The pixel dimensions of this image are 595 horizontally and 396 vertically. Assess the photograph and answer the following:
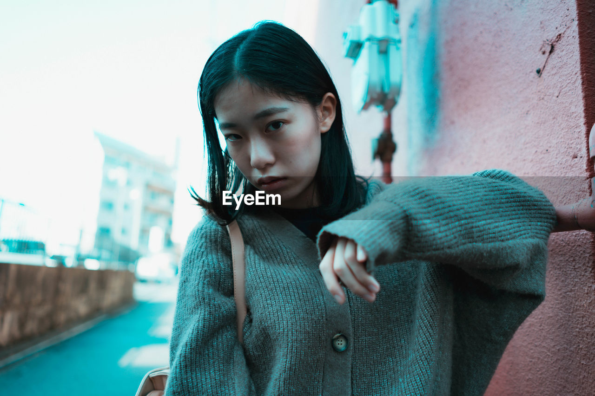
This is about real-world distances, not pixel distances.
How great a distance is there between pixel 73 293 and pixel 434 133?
20.2ft

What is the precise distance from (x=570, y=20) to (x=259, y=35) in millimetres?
851

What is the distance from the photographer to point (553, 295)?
3.51 feet

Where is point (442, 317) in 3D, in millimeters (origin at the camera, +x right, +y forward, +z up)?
(354, 930, -293)

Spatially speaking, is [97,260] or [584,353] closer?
[584,353]

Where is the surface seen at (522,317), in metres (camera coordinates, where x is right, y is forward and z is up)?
(0.53, 0.89, -0.28)

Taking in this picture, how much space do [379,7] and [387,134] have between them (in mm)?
695

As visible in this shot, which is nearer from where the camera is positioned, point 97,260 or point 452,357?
point 452,357

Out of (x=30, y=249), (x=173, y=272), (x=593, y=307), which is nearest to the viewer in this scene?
(x=593, y=307)

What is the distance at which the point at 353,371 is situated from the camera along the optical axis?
0.96 meters

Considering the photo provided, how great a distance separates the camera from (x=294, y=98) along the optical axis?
1.06 metres

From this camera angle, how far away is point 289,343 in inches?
35.9

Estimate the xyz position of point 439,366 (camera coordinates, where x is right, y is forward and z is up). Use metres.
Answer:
(0.34, 0.92, -0.41)

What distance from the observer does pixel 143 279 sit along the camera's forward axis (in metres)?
21.7

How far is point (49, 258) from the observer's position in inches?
217

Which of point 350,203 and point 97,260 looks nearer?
point 350,203

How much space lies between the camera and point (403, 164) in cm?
225

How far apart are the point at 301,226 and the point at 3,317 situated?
4.36m

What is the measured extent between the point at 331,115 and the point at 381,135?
1141mm

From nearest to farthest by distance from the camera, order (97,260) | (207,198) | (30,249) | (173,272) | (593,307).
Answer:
(593,307), (207,198), (30,249), (97,260), (173,272)

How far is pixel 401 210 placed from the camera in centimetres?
69

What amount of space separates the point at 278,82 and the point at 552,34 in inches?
31.3

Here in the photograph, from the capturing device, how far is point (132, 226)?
32969 mm
